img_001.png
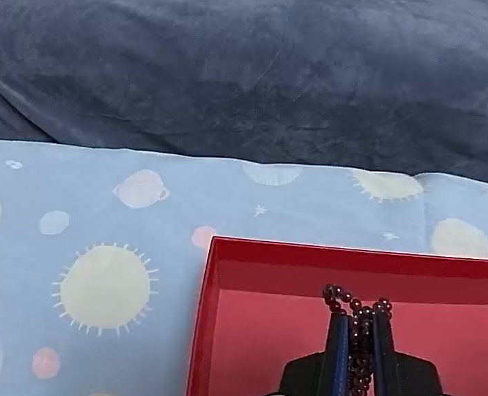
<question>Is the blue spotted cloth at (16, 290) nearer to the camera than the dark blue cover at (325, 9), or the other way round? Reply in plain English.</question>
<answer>Looks like the blue spotted cloth.</answer>
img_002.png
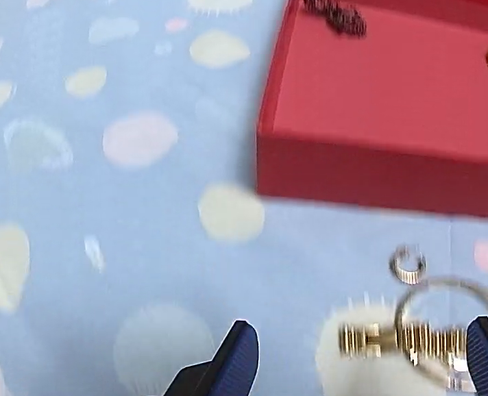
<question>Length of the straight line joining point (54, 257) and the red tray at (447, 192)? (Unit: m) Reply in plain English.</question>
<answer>Best guess: 0.205 m.</answer>
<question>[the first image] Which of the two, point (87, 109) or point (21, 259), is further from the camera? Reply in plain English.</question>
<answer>Point (87, 109) is farther.</answer>
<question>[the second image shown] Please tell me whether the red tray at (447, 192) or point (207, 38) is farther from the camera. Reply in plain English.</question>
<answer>Probably point (207, 38).</answer>
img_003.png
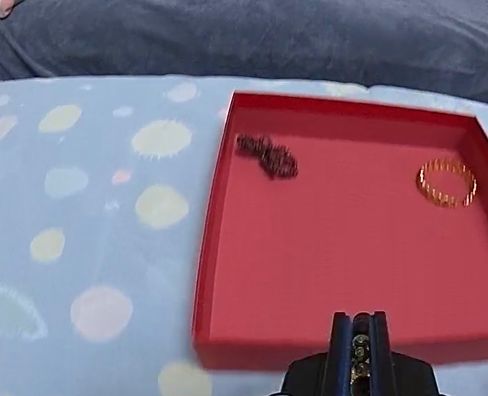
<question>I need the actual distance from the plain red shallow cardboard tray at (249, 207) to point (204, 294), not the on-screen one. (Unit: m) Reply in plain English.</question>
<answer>Around 0.106 m, point to point.</answer>
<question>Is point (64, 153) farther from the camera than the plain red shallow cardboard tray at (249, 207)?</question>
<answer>yes</answer>
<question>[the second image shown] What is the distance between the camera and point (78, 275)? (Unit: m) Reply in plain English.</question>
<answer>It's roughly 0.197 m from the lens.</answer>
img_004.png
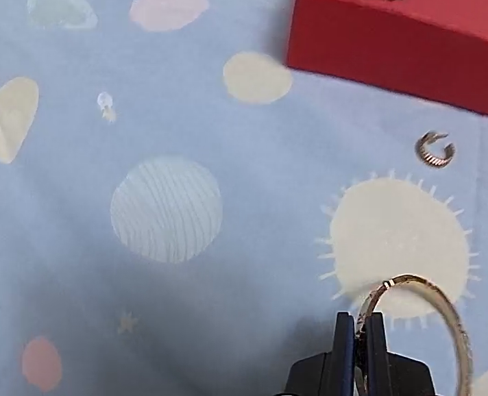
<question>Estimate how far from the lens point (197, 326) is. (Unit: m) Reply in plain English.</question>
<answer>Around 0.145 m.</answer>
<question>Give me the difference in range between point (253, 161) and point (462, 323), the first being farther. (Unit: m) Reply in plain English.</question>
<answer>The gap is 0.035 m.</answer>
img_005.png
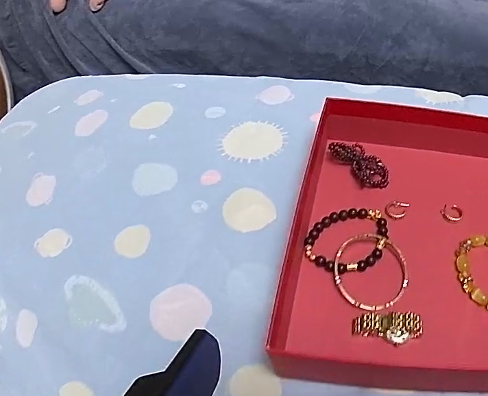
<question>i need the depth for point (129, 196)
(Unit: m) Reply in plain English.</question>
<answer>Estimated at 0.391 m.</answer>
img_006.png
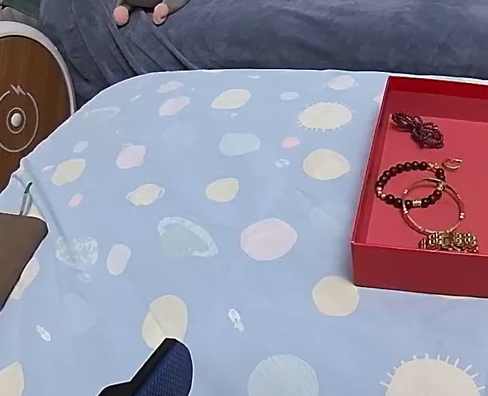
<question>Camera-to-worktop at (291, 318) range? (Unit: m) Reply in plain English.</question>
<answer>0.290 m.</answer>
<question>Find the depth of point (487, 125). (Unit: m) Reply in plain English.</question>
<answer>I'd say 0.404 m.</answer>
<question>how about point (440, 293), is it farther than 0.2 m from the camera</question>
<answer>yes</answer>
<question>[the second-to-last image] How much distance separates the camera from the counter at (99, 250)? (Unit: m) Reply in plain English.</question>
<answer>Its depth is about 0.351 m.</answer>
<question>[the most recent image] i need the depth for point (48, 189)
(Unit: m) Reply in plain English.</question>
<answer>Its depth is about 0.488 m.</answer>
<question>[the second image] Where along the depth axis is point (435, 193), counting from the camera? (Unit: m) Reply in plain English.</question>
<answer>Depth: 0.197 m.</answer>
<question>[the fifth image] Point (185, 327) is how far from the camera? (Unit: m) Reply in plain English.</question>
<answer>About 0.289 m from the camera.</answer>
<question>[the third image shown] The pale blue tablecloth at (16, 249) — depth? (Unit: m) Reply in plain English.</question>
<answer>The depth is 0.319 m.</answer>
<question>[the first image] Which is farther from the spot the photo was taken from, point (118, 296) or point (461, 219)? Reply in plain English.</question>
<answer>Point (461, 219) lies farther out.</answer>
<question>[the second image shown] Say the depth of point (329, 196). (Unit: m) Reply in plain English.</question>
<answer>I'd say 0.212 m.</answer>
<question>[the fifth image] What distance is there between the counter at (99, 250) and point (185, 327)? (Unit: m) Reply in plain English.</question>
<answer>roughly 0.115 m</answer>
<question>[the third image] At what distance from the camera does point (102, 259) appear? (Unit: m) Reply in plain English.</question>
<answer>0.312 m.</answer>
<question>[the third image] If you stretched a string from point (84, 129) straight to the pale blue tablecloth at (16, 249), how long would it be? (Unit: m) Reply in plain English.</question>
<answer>~0.157 m</answer>
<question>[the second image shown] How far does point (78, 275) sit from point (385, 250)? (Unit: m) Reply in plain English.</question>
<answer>The distance is about 0.154 m.</answer>
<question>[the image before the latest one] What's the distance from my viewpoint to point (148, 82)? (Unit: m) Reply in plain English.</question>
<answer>About 0.541 m from the camera.</answer>
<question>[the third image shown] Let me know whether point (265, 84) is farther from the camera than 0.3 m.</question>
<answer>yes</answer>
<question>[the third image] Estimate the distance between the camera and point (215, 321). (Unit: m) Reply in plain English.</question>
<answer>0.274 m from the camera.</answer>
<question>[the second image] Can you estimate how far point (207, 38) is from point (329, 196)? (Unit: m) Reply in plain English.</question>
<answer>They're about 0.184 m apart.</answer>
